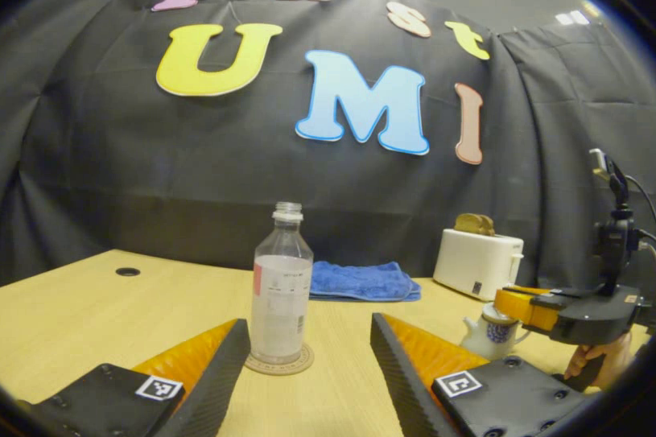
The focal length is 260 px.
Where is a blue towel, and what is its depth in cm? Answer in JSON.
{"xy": [378, 283], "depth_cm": 54.6}
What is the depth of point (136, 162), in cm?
57.2
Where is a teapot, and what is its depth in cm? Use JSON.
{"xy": [489, 340], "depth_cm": 21.7}
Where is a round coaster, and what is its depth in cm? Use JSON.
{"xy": [264, 368], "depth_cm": 24.5}
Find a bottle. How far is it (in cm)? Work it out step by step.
Location: (282, 269)
Edges: (253, 280), (309, 286)
Apparent size = √((309 - 253)² + (286 - 280)²) = 56 px
Actual size ≈ 5.9 cm
Depth = focal length · actual size / apparent size = 260 · 5.9 / 56 = 27.4 cm
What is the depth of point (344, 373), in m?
0.247
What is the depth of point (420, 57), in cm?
66.6
